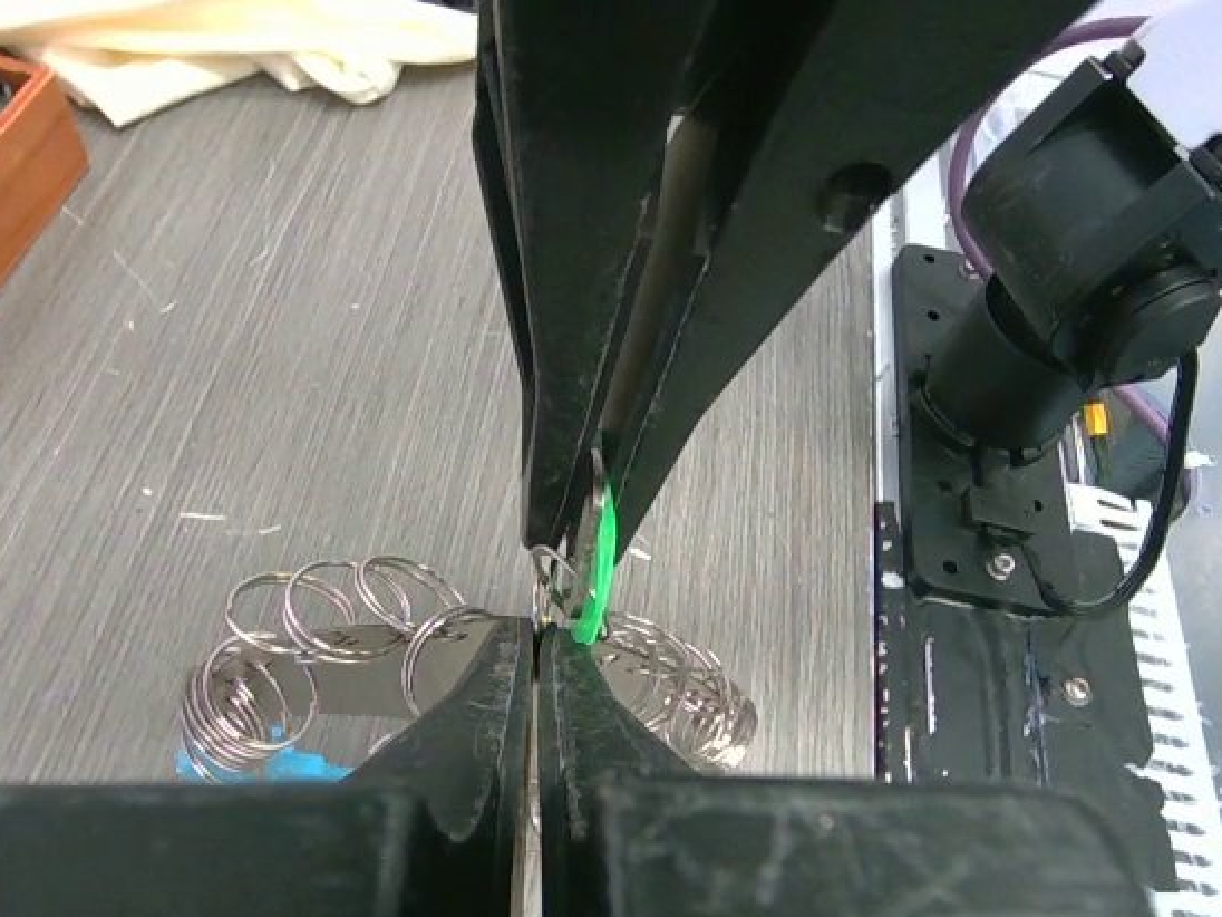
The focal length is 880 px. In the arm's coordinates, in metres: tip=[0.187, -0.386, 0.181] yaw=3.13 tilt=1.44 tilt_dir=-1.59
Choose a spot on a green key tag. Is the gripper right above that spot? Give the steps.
Green key tag: at (603, 567)
Where the gripper would land: (494, 850)
Offset right in the image ≈ 0.010 m
Offset up in the image ≈ 0.000 m
Image right, in the arm's axes = (cos(yaw), sin(yaw)) = (cos(3.13), sin(3.13)) = (-1.000, 0.012)
Image up, in the arm's axes = (-sin(yaw), cos(yaw)) = (-0.012, -1.000)
Move = offset right × image right + offset up × image up = 0.010 × (-1.000, 0.012) + 0.000 × (-0.012, -1.000) = (-0.010, 0.000) m
New position = tip + move = (0.187, -0.386) + (-0.010, 0.000) = (0.177, -0.386) m
Distance to move = √((-0.010)² + 0.000²) = 0.010 m
Lined up (within 0.02 m)? 0.010 < 0.02, so yes
